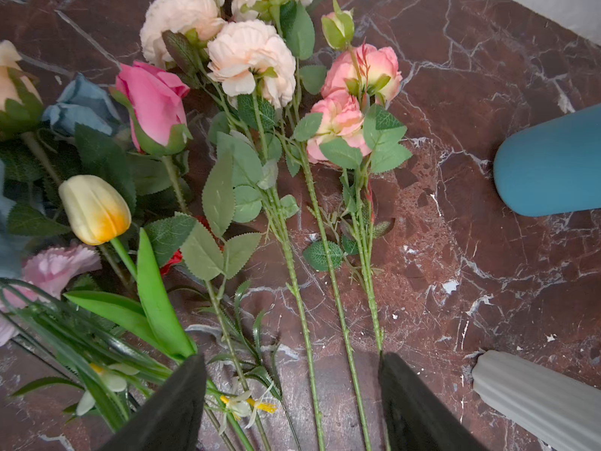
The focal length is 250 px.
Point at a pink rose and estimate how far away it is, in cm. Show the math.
Pixel: (155, 91)
Edges: (134, 113), (174, 74)
Span in pixels = √((174 - 134)² + (113 - 74)²) = 56 px
Actual span ≈ 3.8 cm
Distance = focal length · actual span / span in pixels = 250 · 3.8 / 56 = 17.0 cm
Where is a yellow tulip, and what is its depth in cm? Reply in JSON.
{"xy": [95, 205], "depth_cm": 16.3}
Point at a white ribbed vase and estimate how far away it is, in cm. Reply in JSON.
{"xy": [578, 418], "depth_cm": 20.4}
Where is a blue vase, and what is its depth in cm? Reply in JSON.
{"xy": [576, 163], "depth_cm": 23.5}
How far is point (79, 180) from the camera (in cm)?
16.4
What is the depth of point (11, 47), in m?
0.155
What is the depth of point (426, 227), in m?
0.296
